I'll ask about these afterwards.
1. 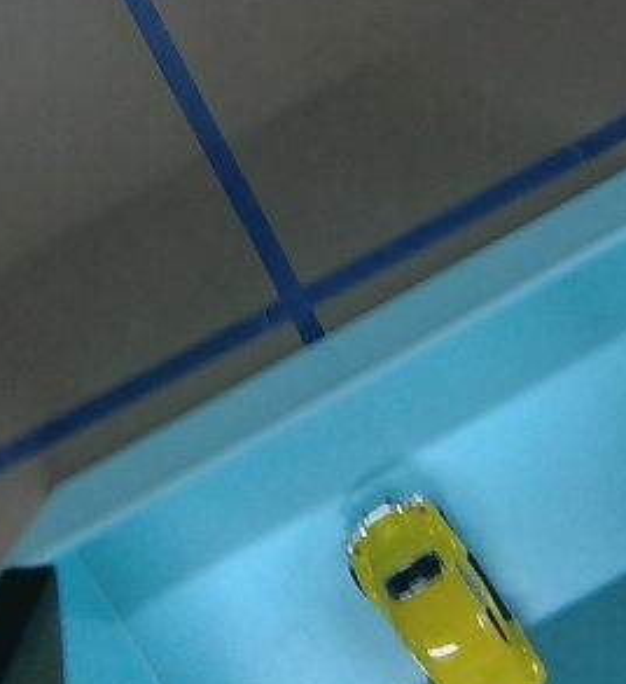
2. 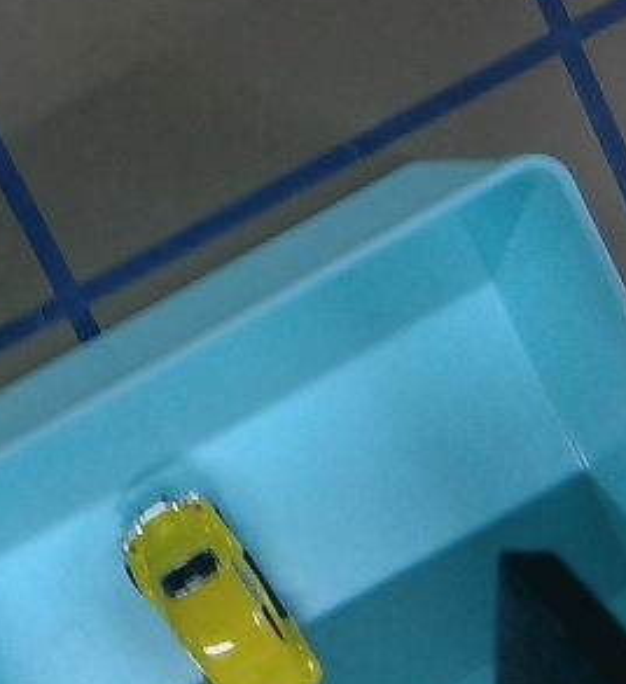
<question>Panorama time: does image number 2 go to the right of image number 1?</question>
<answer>yes</answer>
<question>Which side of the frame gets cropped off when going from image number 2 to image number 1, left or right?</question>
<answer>right</answer>
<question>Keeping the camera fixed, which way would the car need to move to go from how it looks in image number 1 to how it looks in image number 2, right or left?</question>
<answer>left</answer>
